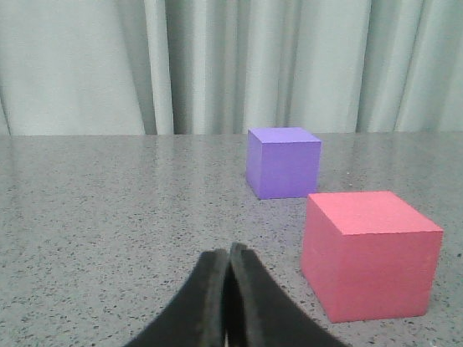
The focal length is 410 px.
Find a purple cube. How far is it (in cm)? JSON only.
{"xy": [284, 161], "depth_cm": 40.2}
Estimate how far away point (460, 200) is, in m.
0.422
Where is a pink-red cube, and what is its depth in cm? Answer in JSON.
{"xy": [370, 252], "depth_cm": 22.9}
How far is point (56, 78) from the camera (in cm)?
60.0
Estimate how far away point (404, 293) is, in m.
0.243
